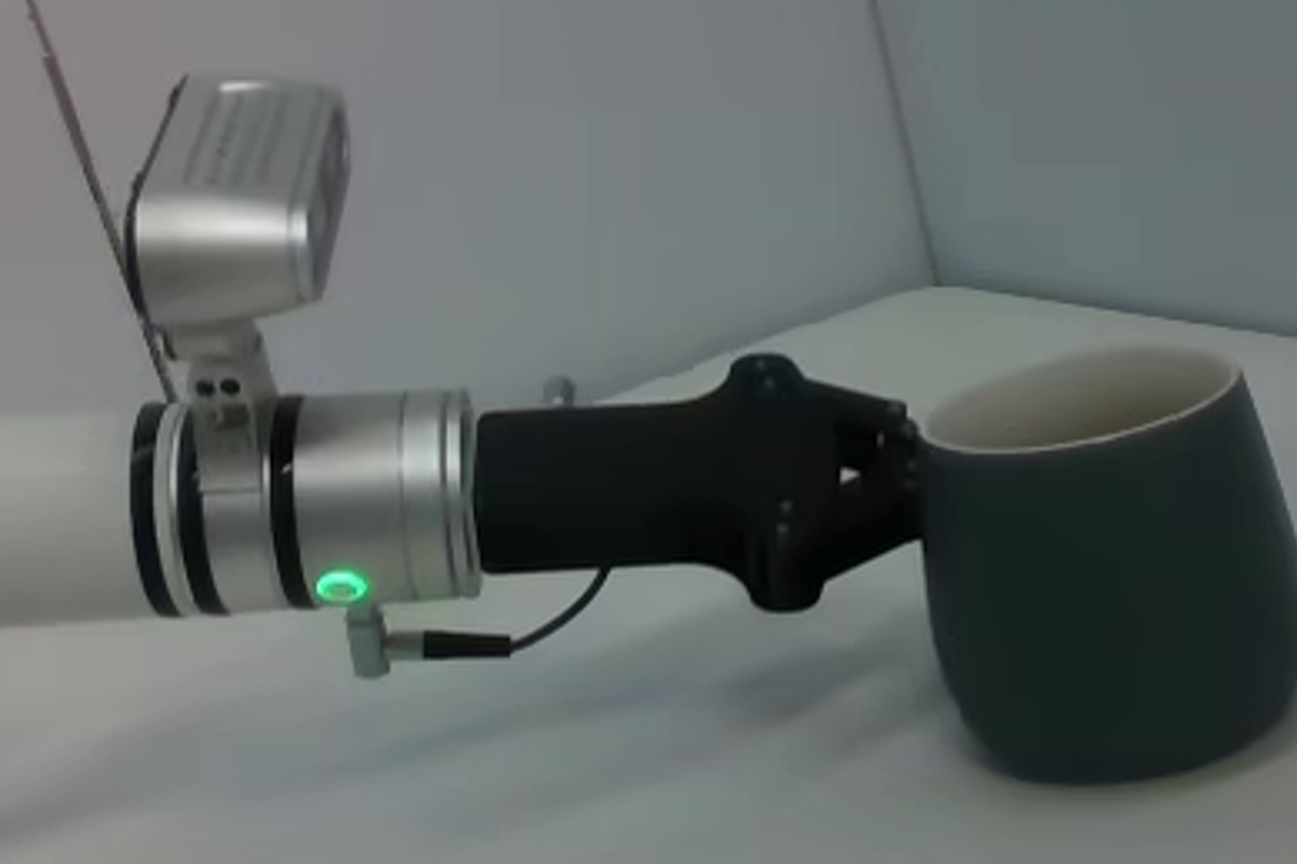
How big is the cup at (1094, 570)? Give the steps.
Actual size ≈ 9.2 cm
Edges: (927, 604), (1296, 530)
Apparent size = √((1296 - 927)² + (604 - 530)²) = 376 px
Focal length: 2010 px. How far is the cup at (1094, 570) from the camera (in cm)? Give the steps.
Depth = focal length × actual size / apparent size = 2010 × 9.2 / 376 = 49.2 cm
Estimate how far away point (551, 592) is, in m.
0.706
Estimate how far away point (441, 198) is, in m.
0.902
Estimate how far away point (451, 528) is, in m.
0.527
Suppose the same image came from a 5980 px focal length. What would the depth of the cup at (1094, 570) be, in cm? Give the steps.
Depth = focal length × actual size / apparent size = 5980 × 9.2 / 376 = 146.3 cm
